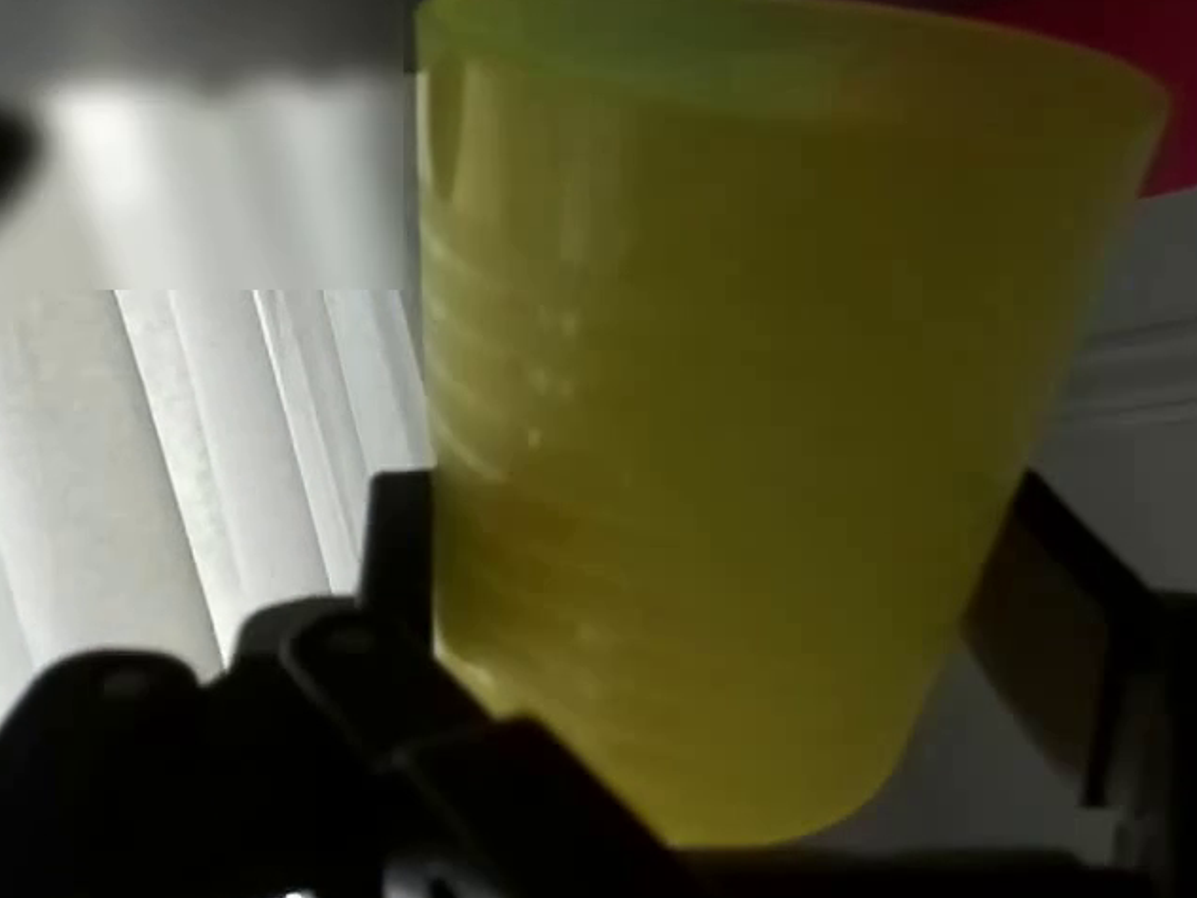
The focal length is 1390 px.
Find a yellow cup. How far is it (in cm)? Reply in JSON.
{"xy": [743, 347], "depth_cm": 11.5}
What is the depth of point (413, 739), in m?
0.101
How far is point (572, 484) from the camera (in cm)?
12.8
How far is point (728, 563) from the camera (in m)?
0.127
